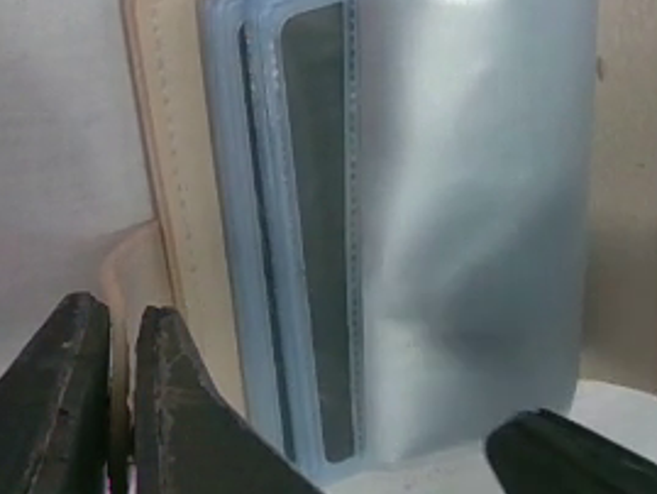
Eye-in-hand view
whats closer to the camera the spot at pixel (42,490) or the spot at pixel (216,138) -> spot at pixel (42,490)
Distance, the spot at pixel (69,99) to the spot at pixel (455,152) (inches)? Number only. -> 2.5
What is the Euclidean distance between the spot at pixel (69,152) and the spot at pixel (328,52) (inches)? Number only. -> 1.7
the depth at the spot at pixel (484,128) (inches)? Number only. -> 7.1
Need depth of the spot at pixel (455,152) from the camera. [inches] Number only. -> 7.1
Estimate the distance between the camera and the spot at pixel (328,52). [inches] Number only. -> 6.6
Is the camera more than 14 inches away from the spot at pixel (69,152)? Reply YES or NO. -> NO
Find the distance between the spot at pixel (69,99) and the camera. [inches] Number only. -> 6.3
